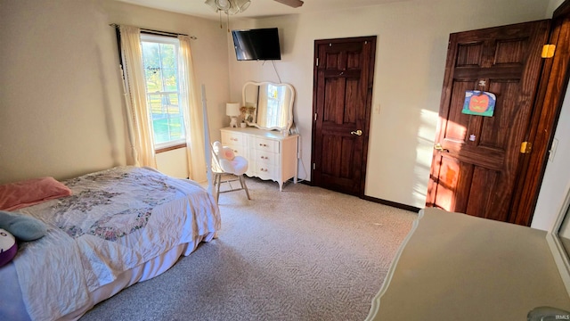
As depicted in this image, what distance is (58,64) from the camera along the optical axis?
2863mm

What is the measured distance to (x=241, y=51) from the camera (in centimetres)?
421

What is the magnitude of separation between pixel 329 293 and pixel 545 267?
1.50 meters

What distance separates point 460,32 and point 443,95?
0.59m

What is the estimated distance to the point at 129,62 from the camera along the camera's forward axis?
3.35m

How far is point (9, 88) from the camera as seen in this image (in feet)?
8.52

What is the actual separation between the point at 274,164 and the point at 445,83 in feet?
7.66

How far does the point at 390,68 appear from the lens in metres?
3.36

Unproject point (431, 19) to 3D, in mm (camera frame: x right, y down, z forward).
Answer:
(1554, -1497, 2998)

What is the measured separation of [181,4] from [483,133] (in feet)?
11.5

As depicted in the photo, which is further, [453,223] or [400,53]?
[400,53]

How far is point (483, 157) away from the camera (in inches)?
103

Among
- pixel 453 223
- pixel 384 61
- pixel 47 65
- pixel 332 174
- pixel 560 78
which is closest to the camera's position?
pixel 453 223

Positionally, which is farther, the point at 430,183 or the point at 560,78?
the point at 430,183

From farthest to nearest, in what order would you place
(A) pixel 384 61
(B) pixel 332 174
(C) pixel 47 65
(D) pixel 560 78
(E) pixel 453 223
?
1. (B) pixel 332 174
2. (A) pixel 384 61
3. (C) pixel 47 65
4. (D) pixel 560 78
5. (E) pixel 453 223

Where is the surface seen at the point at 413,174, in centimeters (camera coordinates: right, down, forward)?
(157, 17, 345)

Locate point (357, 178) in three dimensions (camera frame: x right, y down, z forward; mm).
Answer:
(1004, 252, 3908)

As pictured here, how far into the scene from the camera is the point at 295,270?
2.45 meters

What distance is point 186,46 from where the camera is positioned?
391 centimetres

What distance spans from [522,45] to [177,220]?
322 cm

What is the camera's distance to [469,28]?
2.80 m

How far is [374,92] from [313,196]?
5.26 feet

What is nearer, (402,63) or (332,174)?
(402,63)
